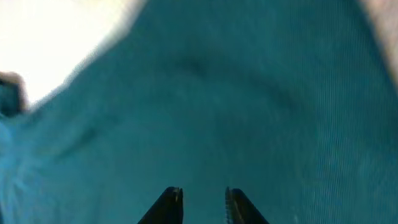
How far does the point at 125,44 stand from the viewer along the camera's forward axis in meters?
0.216

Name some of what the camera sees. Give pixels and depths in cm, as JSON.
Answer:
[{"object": "fabric", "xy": [257, 100], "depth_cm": 15.3}]

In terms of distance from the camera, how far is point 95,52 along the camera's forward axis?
24.3 cm

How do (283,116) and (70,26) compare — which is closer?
(283,116)

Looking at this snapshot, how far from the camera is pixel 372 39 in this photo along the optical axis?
0.375ft

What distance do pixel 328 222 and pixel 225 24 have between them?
0.117 m

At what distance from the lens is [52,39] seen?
0.289 meters

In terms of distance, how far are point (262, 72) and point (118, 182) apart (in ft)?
0.612

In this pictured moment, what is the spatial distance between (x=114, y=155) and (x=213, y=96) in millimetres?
133

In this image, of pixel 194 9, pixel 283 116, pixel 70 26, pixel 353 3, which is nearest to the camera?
pixel 353 3

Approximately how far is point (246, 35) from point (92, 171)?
8.79 inches

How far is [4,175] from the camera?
432mm

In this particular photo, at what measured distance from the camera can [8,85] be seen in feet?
1.255

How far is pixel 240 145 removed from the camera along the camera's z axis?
17.1 centimetres

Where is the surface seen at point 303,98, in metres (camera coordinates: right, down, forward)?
(0.052, -0.007, 0.135)

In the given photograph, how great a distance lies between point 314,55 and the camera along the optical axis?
12.9 centimetres

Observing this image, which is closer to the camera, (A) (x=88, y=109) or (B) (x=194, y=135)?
(B) (x=194, y=135)

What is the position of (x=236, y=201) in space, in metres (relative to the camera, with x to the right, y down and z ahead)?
(0.011, 0.027, 0.083)
